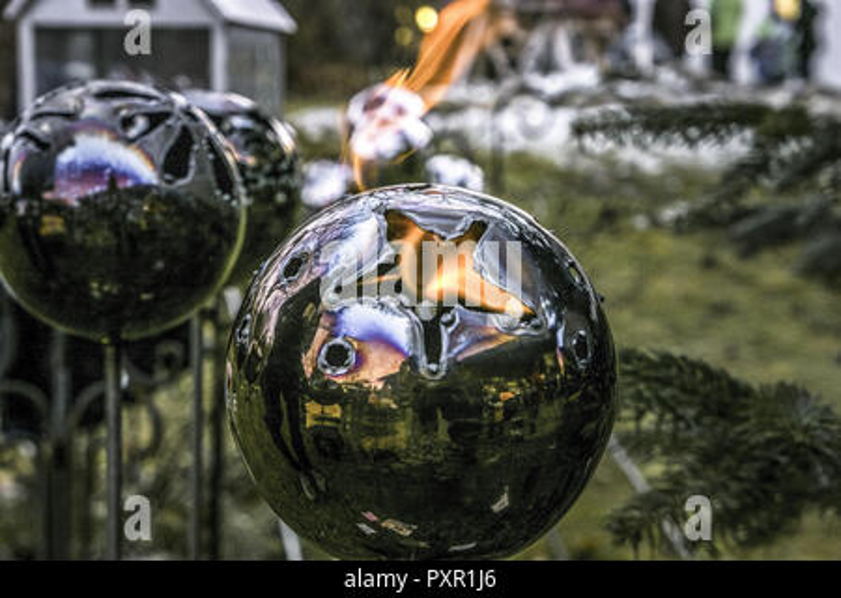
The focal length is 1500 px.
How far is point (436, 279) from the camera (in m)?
0.771
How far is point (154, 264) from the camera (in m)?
0.986
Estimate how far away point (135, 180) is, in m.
0.974
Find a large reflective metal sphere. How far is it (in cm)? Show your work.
Pixel: (423, 376)
Edges: (228, 384), (613, 372)
Span in pixels = sqrt((613 - 228)^2 + (384 - 372)^2) = 385 px
Real span: about 20.0 cm
Distance from the camera = focal length * real span / span in pixels = 1500 * 20.0 / 385 = 77.9 cm
